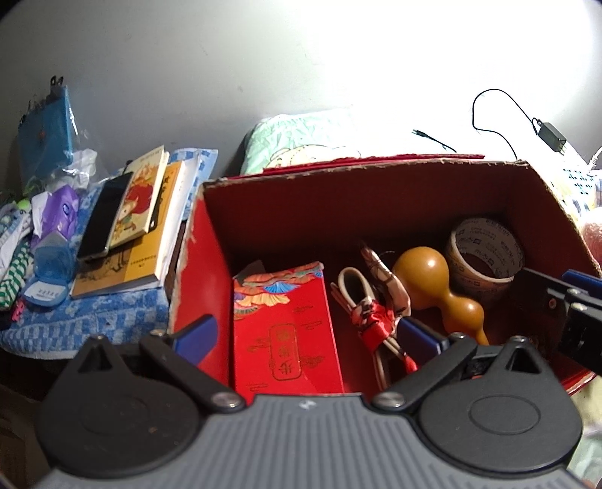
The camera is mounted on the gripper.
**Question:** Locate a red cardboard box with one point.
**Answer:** (211, 263)

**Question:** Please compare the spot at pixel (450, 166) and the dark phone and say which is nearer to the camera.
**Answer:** the spot at pixel (450, 166)

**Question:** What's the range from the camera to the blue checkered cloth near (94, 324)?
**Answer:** 29.0 centimetres

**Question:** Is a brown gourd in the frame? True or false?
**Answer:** true

